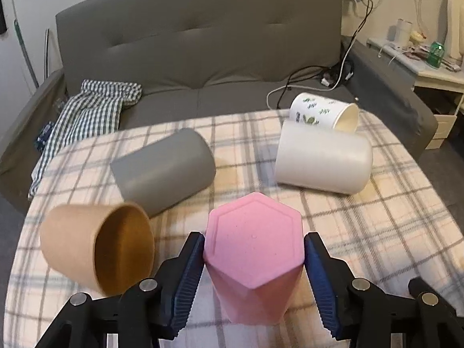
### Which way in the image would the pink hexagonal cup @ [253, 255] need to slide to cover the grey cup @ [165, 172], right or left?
Left.

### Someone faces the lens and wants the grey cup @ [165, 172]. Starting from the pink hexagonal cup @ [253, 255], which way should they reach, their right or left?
Right.

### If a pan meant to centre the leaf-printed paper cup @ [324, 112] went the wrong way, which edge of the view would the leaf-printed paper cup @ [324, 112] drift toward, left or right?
Right.

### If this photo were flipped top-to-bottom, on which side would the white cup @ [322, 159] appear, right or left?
Right.

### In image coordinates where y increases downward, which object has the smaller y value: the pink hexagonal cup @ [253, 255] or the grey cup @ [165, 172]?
The grey cup.

